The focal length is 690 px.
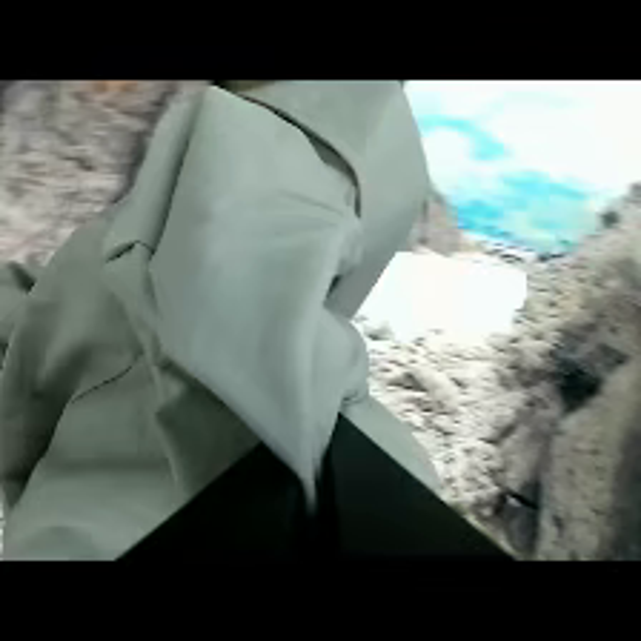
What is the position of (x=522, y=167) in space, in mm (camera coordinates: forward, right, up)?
(567, 183, 135)

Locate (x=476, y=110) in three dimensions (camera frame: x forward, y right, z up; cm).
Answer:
(57.1, 14.7, 18.4)

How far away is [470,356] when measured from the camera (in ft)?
1.654

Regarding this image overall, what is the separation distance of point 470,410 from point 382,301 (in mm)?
101

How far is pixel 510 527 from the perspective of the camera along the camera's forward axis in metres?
0.471

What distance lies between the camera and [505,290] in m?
0.528

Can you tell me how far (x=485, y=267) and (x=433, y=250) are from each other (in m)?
0.043

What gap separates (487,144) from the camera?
1.855ft

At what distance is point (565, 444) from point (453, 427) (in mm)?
87

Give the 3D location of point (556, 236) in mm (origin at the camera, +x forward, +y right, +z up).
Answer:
(553, 207, 76)

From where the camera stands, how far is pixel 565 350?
1.708 ft

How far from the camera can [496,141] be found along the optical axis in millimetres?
568

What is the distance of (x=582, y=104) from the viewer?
0.594 m

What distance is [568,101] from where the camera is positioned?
0.592 metres

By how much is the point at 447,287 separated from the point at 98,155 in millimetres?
275

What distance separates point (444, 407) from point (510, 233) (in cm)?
15.8

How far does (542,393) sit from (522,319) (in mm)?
59

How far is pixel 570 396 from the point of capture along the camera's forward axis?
1.668 feet
